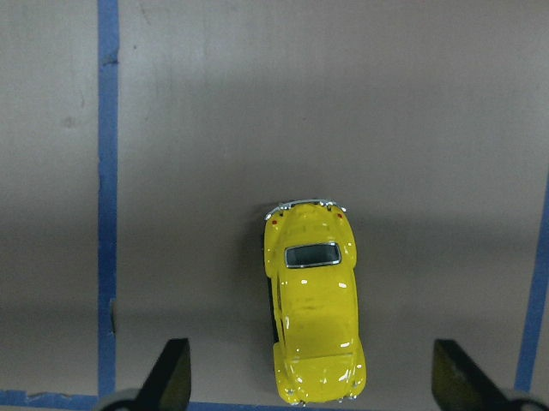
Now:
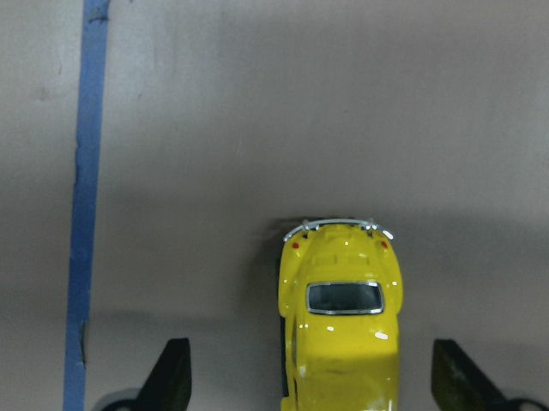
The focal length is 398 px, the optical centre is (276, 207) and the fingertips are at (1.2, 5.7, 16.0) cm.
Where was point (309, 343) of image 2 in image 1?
[289, 290]
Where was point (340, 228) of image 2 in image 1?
[306, 206]
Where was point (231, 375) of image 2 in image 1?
[232, 331]
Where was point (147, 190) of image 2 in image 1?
[157, 190]
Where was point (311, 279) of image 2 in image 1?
[287, 244]
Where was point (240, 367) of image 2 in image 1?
[239, 324]
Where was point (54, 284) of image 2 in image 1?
[87, 271]
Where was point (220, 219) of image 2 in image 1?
[215, 208]
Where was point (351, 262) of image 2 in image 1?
[316, 229]
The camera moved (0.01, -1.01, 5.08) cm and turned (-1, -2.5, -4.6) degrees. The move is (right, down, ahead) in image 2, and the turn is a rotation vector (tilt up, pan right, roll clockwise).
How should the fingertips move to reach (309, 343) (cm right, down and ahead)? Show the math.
Match in image 1: (289, 290)
Lens distortion: small
Without the rotation = (289, 290) rotated by (1, 2.5, 4.6) degrees = (300, 284)
Disparity in y = 284 − 343 = -59 px
Pixels from centre = 284 − 207 = 77 px
Depth = (focal length × move down − pixels from centre × move ahead) / disparity = (398 × (-1.01) − 77 × 5.08) / (-59) = (-401.98 − 391.16) / (-59) = -793.14 / (-59) = 13.4 cm
Right of the camera = (x − centre x) × depth / focal length = (309 − 276) × 13.4 / 398 = 1.1 cm
Down from the camera = (y − centre y) × depth / focal length = (343 − 207) × 13.4 / 398 = 4.6 cm
Offset = (right, down, depth) − fingertips = (1.1, 4.6, 13.4) − (1.2, 5.7, 16.0) = (-0.1, -1.1, -2.6) cm
Would closing now pinch that exact spot? maybe
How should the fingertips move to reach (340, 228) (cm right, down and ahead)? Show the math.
Match in image 1: (306, 206)
Lens distortion: small
Without the rotation = (306, 206) rotated by (1, 2.5, 4.6) degrees = (324, 202)
Disparity in y = 202 − 228 = -26 px
Pixels from centre = 202 − 207 = -5 px
Depth = (focal length × move down − pixels from centre × move ahead) / disparity = (398 × (-1.01) − (-5) × 5.08) / (-26) = (-401.98 − (-25.4)) / (-26) = -376.58 / (-26) = 14.5 cm
Right of the camera = (x − centre x) × depth / focal length = (340 − 276) × 14.5 / 398 = 2.3 cm
Down from the camera = (y − centre y) × depth / focal length = (228 − 207) × 14.5 / 398 = 0.8 cm
Offset = (right, down, depth) − fingertips = (2.3, 0.8, 14.5) − (1.2, 5.7, 16.0) = (1.1, -4.9, -1.5) cm
Would closing now pinch that exact spot? no
